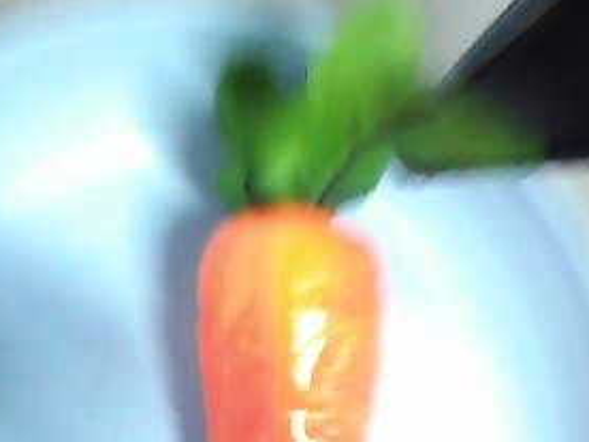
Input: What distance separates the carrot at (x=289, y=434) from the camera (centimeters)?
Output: 21.1 cm
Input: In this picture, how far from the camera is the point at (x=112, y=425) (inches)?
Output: 9.5 in
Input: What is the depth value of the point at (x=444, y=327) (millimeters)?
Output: 275 mm
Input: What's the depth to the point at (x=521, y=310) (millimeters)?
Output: 283 mm
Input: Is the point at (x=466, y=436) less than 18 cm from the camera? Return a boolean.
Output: false
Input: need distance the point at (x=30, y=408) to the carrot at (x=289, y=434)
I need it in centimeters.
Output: 7.0 cm
